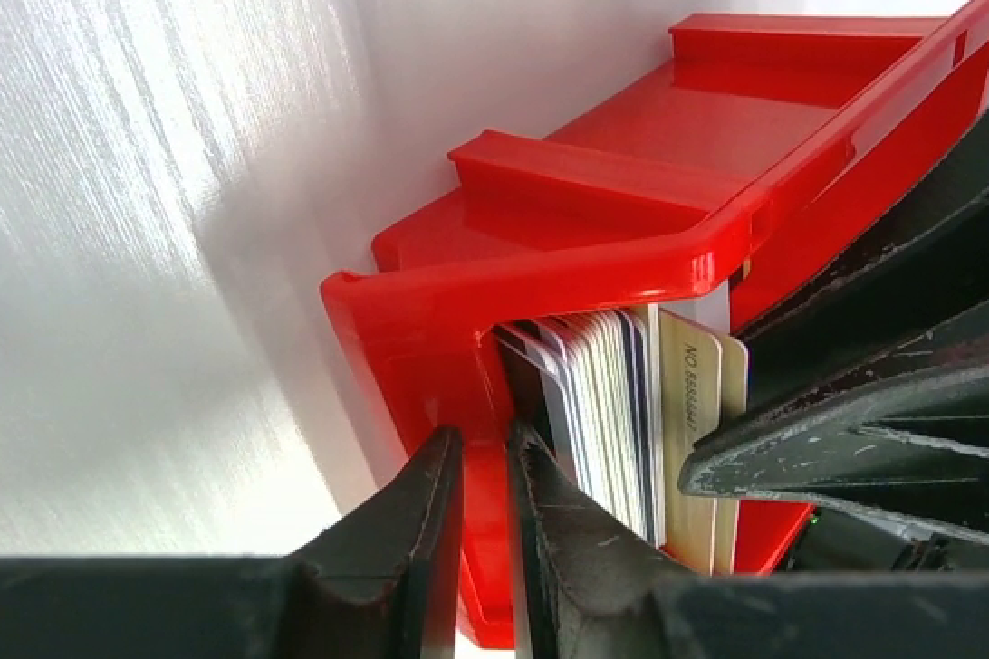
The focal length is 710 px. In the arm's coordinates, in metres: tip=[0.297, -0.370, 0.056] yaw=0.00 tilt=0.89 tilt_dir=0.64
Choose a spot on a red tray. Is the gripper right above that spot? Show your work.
Red tray: pixel (761, 149)
Where the gripper would land: (482, 439)
Error right in the image ≈ 0.052 m
Error up in the image ≈ 0.058 m
Image right, in the arm's axes = (cos(yaw), sin(yaw)) = (cos(0.00), sin(0.00)) = (1.000, 0.000)
Image up, in the arm's axes = (-sin(yaw), cos(yaw)) = (0.000, 1.000)
Move = error right × image right + error up × image up = 0.052 × (1.000, 0.000) + 0.058 × (0.000, 1.000) = (0.052, 0.058) m
Target = tip + move = (0.297, -0.370) + (0.052, 0.058) = (0.349, -0.312) m
Length of the move = √(0.052² + 0.058²) = 0.078 m
Lined up (within 0.02 m)? 0.078 ≥ 0.02, so no
